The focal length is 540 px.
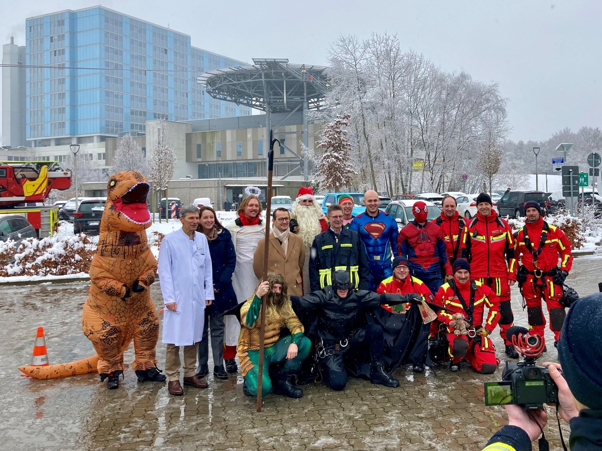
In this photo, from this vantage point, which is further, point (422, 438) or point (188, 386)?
point (188, 386)

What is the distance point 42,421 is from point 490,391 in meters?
4.33

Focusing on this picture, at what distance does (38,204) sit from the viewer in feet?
78.2

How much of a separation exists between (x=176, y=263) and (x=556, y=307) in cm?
434

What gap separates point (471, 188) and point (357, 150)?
36.0 feet

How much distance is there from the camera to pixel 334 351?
215 inches

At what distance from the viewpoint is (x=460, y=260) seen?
235 inches

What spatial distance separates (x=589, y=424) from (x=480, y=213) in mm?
5468

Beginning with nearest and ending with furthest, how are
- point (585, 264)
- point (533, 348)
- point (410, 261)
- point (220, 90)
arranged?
point (533, 348)
point (410, 261)
point (585, 264)
point (220, 90)

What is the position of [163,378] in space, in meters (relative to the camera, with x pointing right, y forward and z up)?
(-1.45, 5.73, -1.62)

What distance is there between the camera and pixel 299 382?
5602mm

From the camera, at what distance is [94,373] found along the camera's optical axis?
612 cm

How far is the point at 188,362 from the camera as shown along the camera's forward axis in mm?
5515

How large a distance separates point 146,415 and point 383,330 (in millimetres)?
2573

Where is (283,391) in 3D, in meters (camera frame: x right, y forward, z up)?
(-0.17, 5.24, -1.62)

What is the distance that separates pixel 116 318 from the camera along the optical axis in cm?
557

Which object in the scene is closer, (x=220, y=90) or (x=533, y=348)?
(x=533, y=348)

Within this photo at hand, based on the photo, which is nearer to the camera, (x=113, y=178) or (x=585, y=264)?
(x=113, y=178)

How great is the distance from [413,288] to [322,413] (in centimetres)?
195

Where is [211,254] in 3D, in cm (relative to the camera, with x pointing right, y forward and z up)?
(-97, 587, -32)

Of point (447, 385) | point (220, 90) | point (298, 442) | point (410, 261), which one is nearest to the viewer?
point (298, 442)

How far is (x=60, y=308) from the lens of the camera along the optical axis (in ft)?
32.4

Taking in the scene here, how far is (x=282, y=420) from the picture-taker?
4.59 m
